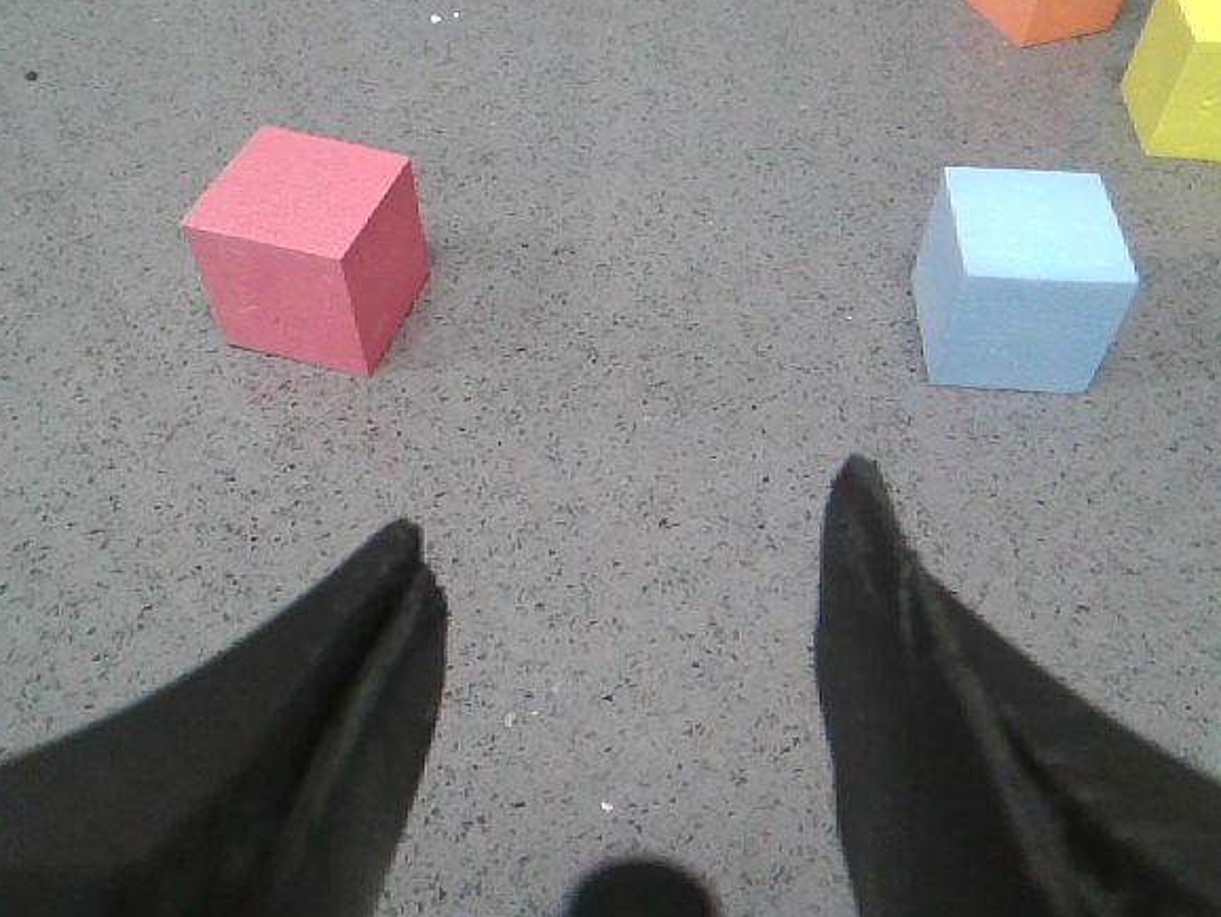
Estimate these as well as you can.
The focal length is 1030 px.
width (the pink-red cube located at (303,233))	0.094 m
the pink-red cube located at (303,233) camera depth	0.357 m
